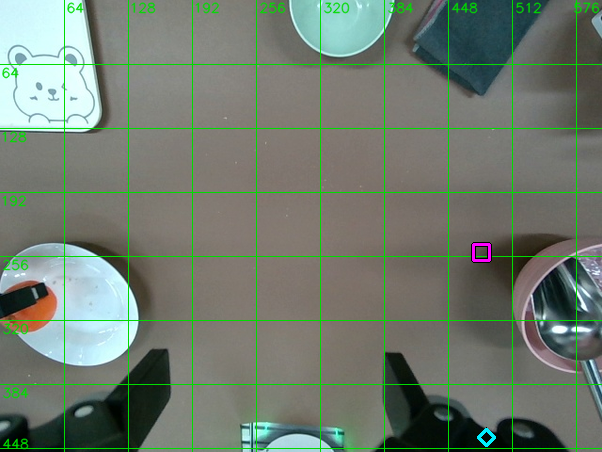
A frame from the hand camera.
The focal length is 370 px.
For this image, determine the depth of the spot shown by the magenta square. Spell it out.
fifty-six centimetres
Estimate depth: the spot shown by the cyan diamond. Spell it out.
ten centimetres
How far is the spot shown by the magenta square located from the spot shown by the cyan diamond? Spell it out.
fifty-one centimetres
